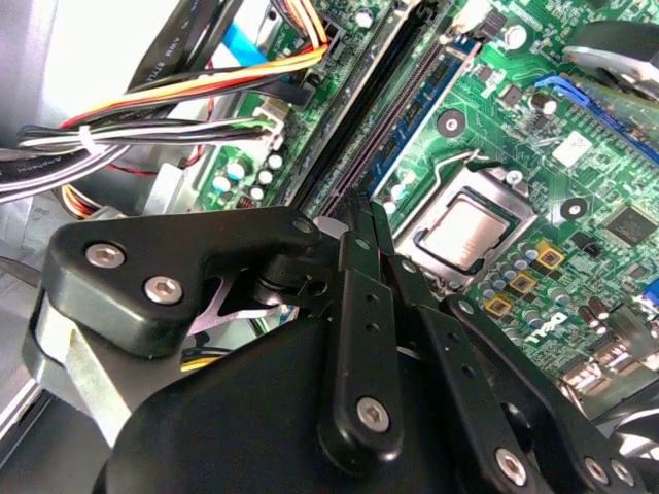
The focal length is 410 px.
What is the distance between the camera and the point at (560, 465)? Give it in millimetres. Just the number.
=> 82
Of the two, the point at (144, 169) and the point at (60, 381), which one is farther back?
=> point at (144, 169)
Is the point at (482, 23) or is the point at (358, 425) the farther one from the camera?
=> point at (482, 23)
How far away from the viewer does the point at (431, 175) sit? Give it in millimetres. Just the number.
=> 185
Estimate the distance from the camera to the point at (488, 175). Give it in millimetres. Just the number.
=> 181
What is the direct line distance between the point at (488, 175) and the point at (431, 175)? Give it in millimetres. Just the number.
=> 25
